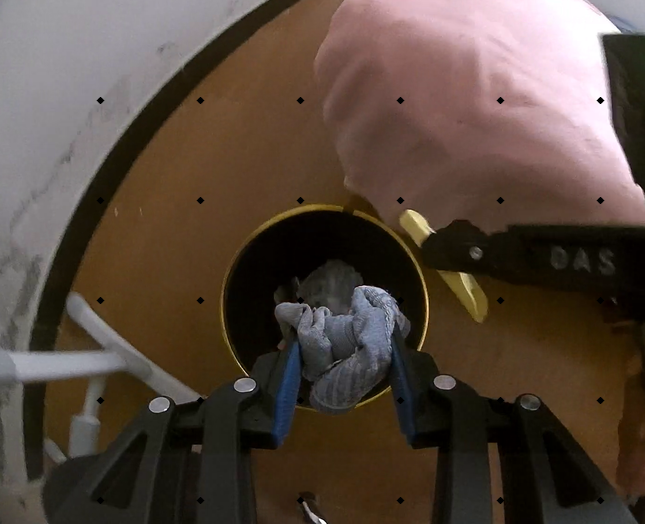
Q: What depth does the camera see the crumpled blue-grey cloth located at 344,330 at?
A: Roughly 4.4 inches
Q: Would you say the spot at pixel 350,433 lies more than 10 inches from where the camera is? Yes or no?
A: Yes
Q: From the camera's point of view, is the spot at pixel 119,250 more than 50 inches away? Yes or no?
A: No
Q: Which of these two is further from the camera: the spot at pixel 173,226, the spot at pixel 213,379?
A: The spot at pixel 173,226
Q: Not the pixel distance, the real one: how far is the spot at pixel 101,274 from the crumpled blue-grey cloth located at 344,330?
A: Roughly 29.5 inches
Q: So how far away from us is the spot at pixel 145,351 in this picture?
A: Roughly 21.6 inches
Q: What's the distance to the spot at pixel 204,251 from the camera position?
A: Roughly 24.0 inches
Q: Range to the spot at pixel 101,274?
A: Roughly 23.0 inches
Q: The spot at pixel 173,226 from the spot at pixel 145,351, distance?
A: Roughly 11.8 inches
